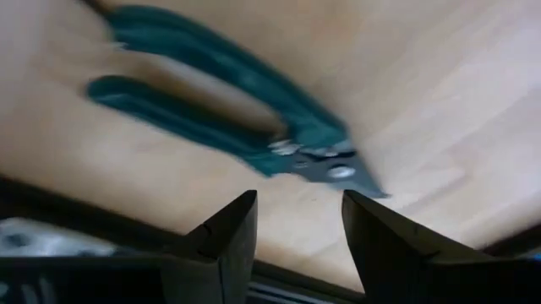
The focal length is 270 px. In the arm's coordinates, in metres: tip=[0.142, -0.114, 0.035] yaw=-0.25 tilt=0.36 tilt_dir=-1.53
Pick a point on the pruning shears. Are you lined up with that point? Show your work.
Pruning shears: pixel (199, 124)
Where the gripper would land: (286, 149)
Offset right in the picture ≈ -0.039 m
Offset up in the picture ≈ 0.017 m
Picture right, in the arm's axes = (cos(yaw), sin(yaw)) = (cos(-0.25), sin(-0.25)) = (0.969, -0.247)
Picture up, in the arm's axes = (-sin(yaw), cos(yaw)) = (0.247, 0.969)
Move = offset right × picture right + offset up × picture up = -0.039 × (0.969, -0.247) + 0.017 × (0.247, 0.969) = (-0.034, 0.026) m
Target = tip + move = (0.142, -0.114) + (-0.034, 0.026) = (0.108, -0.088) m
Length of the move = √((-0.034)² + 0.026²) = 0.043 m
Lined up (within 0.02 m)? 0.043 ≥ 0.02, so no
